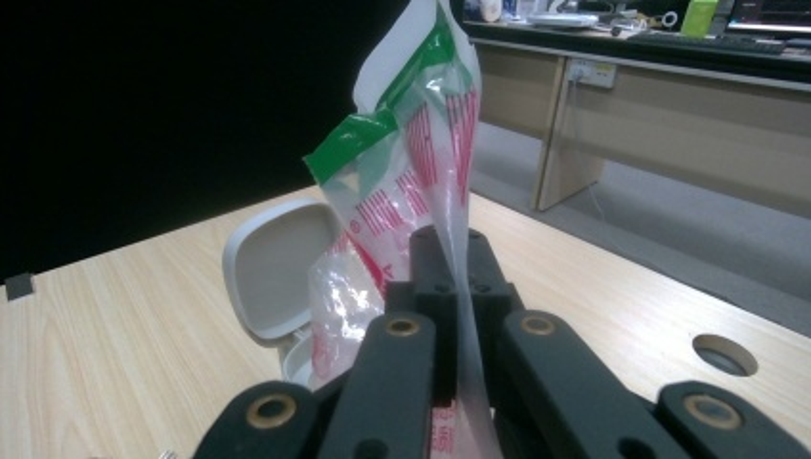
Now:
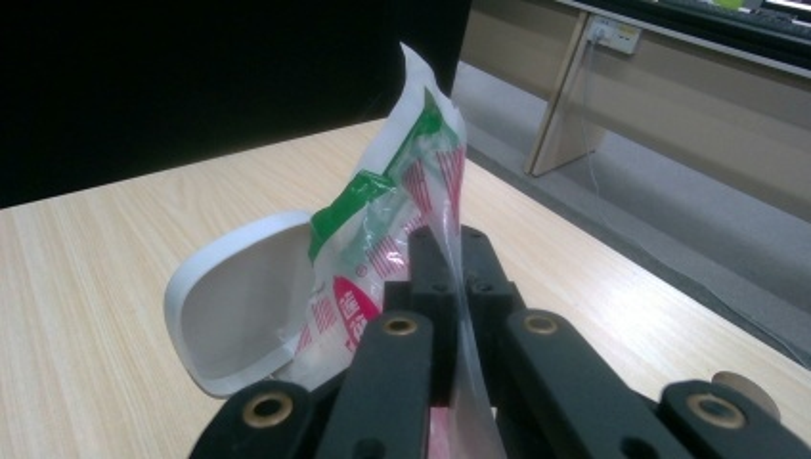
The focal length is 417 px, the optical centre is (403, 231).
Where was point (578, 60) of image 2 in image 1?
[564, 100]
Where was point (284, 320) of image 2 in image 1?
[305, 288]
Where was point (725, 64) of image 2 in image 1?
[699, 85]
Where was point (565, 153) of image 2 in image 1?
[567, 186]
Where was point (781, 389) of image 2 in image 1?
[758, 346]
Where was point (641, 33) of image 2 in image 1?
[617, 68]
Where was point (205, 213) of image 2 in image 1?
hidden
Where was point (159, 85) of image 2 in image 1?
[191, 156]
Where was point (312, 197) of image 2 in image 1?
hidden
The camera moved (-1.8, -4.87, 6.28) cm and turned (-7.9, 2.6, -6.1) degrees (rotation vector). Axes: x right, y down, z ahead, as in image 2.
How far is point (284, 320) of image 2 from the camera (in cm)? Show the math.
Match in image 1: (305, 288)
Lens distortion: small
Without the rotation = (305, 288) rotated by (7.9, -2.6, 6.1) degrees = (283, 219)
Shift in y = 219 − 320 = -101 px
Pixels from centre = 219 − 231 = -12 px
Depth = (focal length × move down − pixels from centre × move ahead) ÷ shift = (417 × (-4.87) − (-12) × 6.28) ÷ (-101) = (-2030.79 − (-75.36)) ÷ (-101) = -1955.43 ÷ (-101) = 19.4 cm
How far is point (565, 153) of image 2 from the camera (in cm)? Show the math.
Match in image 1: (567, 186)
Lens distortion: small
Without the rotation = (567, 186) rotated by (7.9, -2.6, 6.1) degrees = (556, 145)
Shift in x = 556 − 565 = -9 px, too small to triangulate
Estimated depth ≈ 190.8 cm
